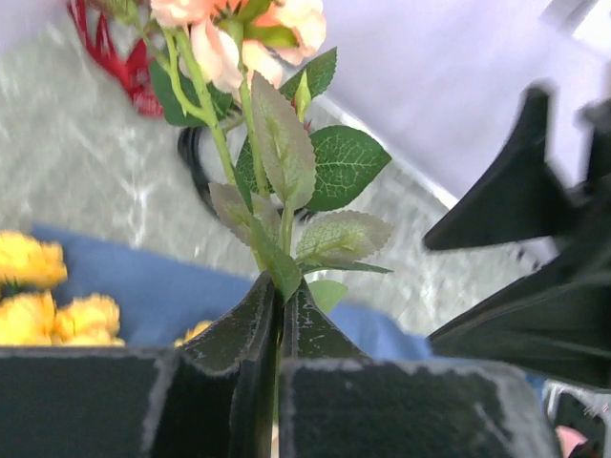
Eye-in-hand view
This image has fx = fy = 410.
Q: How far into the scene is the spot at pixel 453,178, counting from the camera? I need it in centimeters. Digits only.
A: 58.3
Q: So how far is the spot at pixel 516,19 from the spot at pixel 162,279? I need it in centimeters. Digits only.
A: 43.0
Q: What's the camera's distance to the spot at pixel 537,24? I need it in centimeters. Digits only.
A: 40.8
